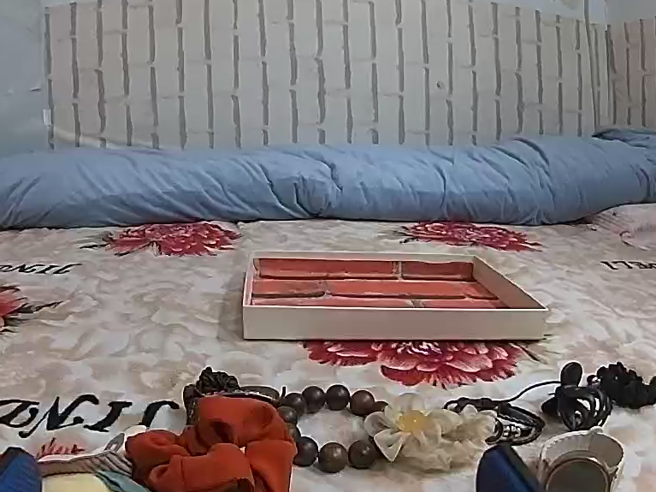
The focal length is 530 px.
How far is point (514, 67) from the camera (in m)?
1.401
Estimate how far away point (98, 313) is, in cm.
60.3
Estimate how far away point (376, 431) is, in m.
0.343
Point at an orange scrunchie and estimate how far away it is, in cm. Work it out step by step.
Pixel: (238, 452)
Opposite edges: (140, 433), (291, 469)
Apparent size = √((291 − 140)² + (469 − 433)²) = 155 px
Physical size ≈ 9.1 cm
Distance from the camera = focal length × physical size / apparent size = 530 × 9.1 / 155 = 31.1 cm
